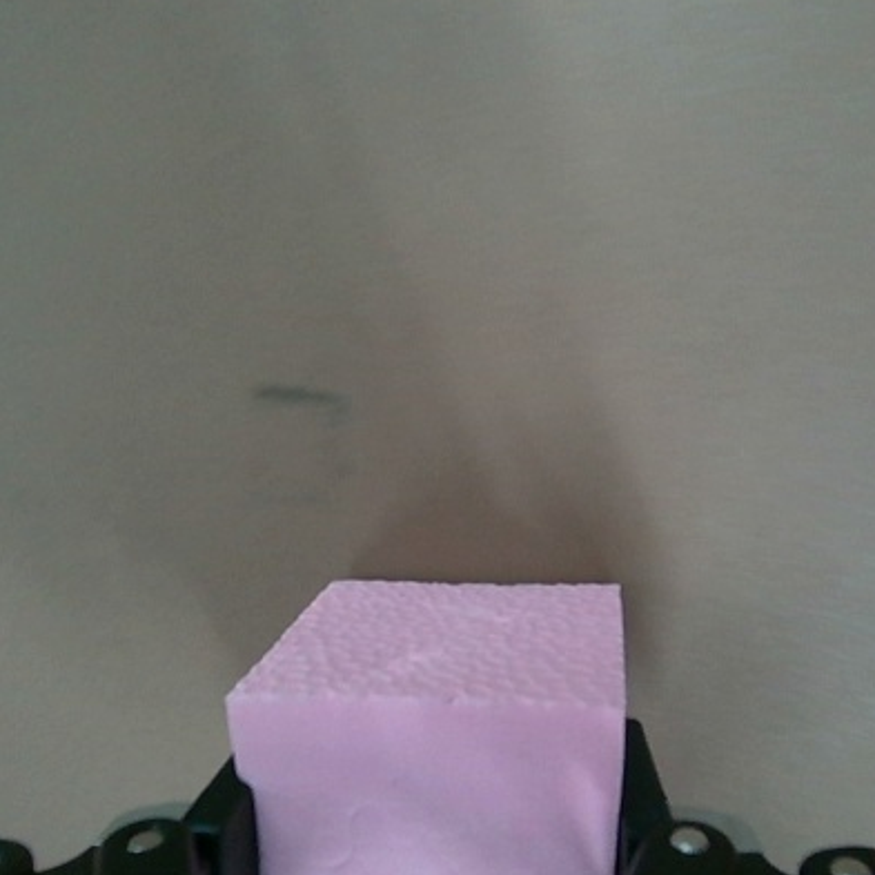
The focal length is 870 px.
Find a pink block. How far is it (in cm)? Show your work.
Pixel: (428, 733)
Edge pixels: (252, 785), (617, 785)
Apparent span = 617 − 252 = 365 px
Real span ≈ 5.6 cm
Distance = focal length × real span ÷ apparent span = 870 × 5.6 ÷ 365 = 13.3 cm
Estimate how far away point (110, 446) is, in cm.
18.4
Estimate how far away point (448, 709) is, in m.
0.126
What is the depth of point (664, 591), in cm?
17.5
